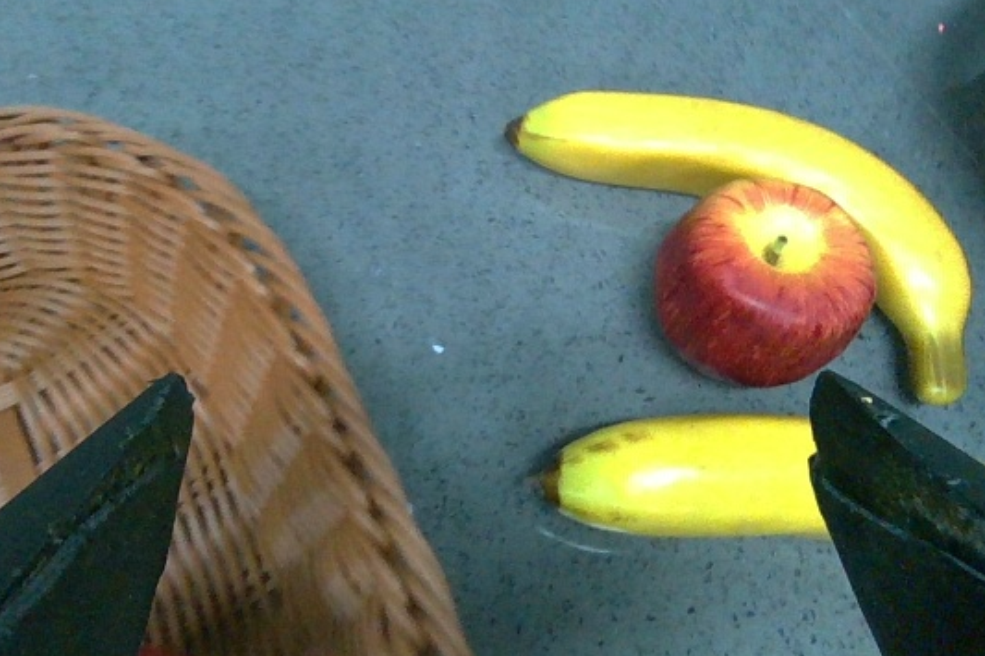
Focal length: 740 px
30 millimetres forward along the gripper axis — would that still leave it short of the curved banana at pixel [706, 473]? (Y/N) Y
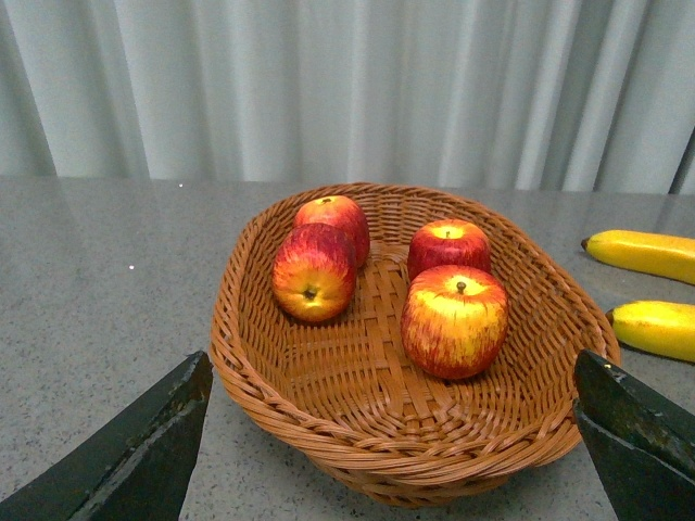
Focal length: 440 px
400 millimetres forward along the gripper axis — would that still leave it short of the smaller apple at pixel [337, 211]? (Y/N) N
